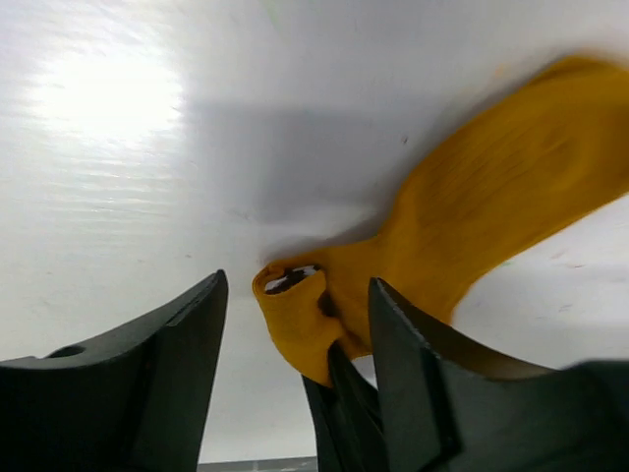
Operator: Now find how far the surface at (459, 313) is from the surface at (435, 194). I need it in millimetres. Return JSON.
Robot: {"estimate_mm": 93}
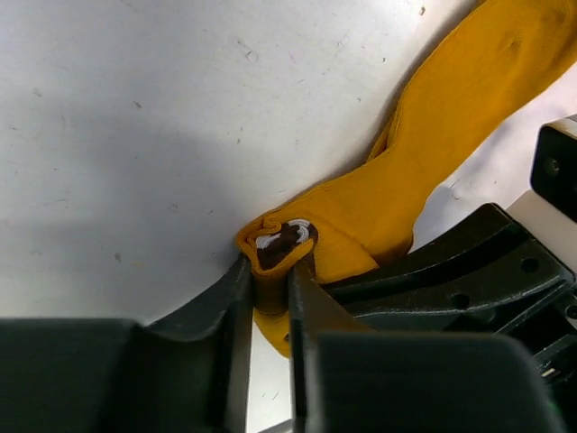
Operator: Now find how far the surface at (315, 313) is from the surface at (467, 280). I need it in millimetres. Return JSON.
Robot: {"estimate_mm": 111}
